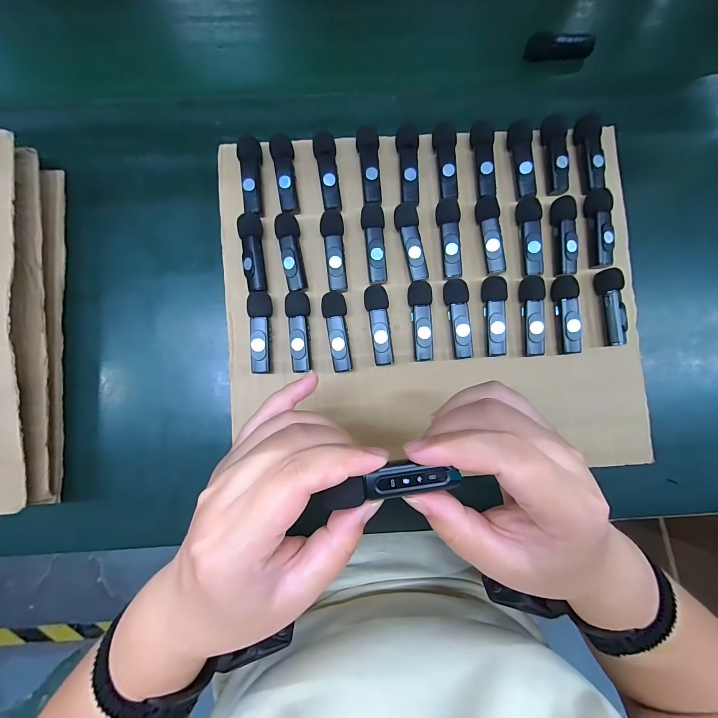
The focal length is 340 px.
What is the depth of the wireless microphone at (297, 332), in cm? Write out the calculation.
Edges: (297, 291), (298, 372)
Physical span parallel to the image plane: about 6.7 cm
Apparent span = sqrt((298 - 297)^2 + (372 - 291)^2) = 81 px
Distance = focal length * physical span / apparent span = 340 * 6.7 / 81 = 28.1 cm
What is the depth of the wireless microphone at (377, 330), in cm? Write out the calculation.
Edges: (374, 284), (385, 365)
Physical span parallel to the image plane: about 6.8 cm
Apparent span = sqrt((385 - 374)^2 + (365 - 284)^2) = 82 px
Distance = focal length * physical span / apparent span = 340 * 6.8 / 82 = 28.2 cm
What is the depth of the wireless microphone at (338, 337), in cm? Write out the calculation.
Edges: (332, 291), (340, 372)
Physical span parallel to the image plane: about 6.6 cm
Apparent span = sqrt((340 - 332)^2 + (372 - 291)^2) = 81 px
Distance = focal length * physical span / apparent span = 340 * 6.6 / 81 = 27.7 cm
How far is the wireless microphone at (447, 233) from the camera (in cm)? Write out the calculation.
Edges: (447, 198), (450, 278)
Physical span parallel to the image plane: about 6.7 cm
Apparent span = sqrt((450 - 447)^2 + (278 - 198)^2) = 80 px
Distance = focal length * physical span / apparent span = 340 * 6.7 / 80 = 28.5 cm
